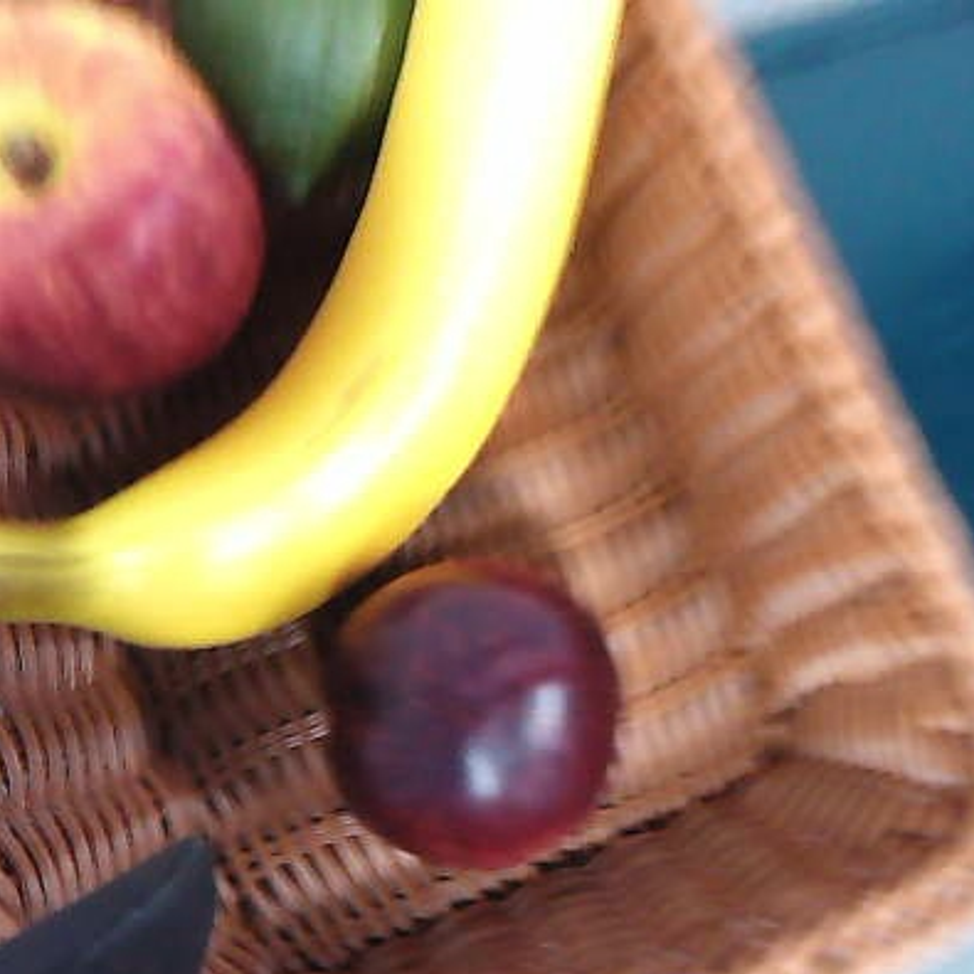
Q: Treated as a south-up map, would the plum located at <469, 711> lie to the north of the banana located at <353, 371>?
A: Yes
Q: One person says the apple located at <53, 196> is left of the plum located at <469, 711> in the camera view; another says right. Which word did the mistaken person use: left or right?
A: Right
